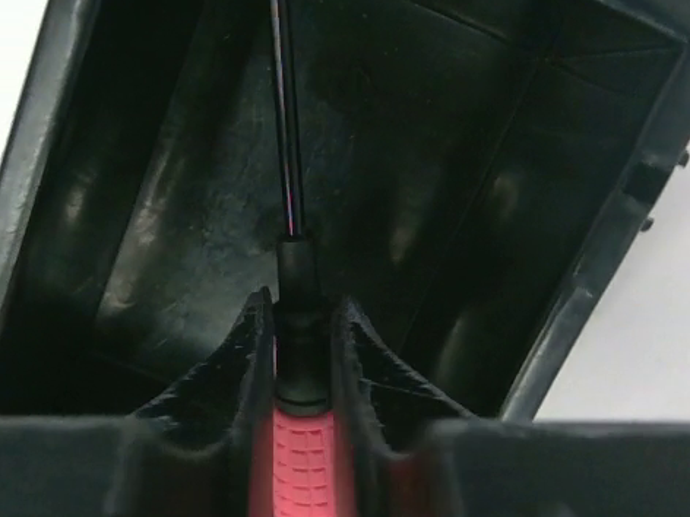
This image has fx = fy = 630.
Query: Estimate the left/right move needed to align the gripper with the thin black shaft @ column 284, row 73. Reply in plain English.
Result: The lateral offset of the thin black shaft @ column 284, row 73 from the gripper fingertips is 0.4 centimetres left.
